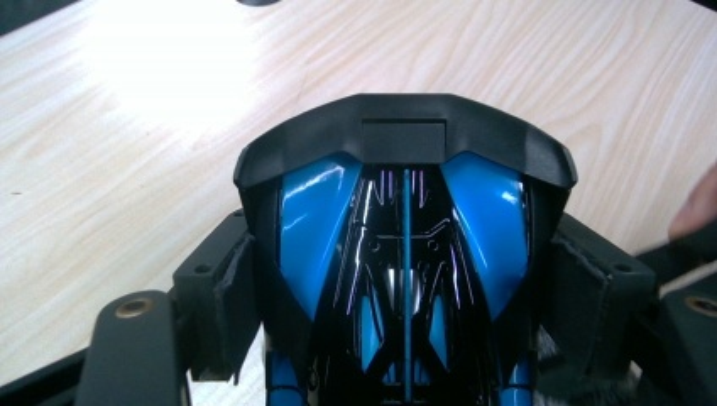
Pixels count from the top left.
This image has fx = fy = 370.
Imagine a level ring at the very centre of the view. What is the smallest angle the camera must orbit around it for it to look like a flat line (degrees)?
62 degrees

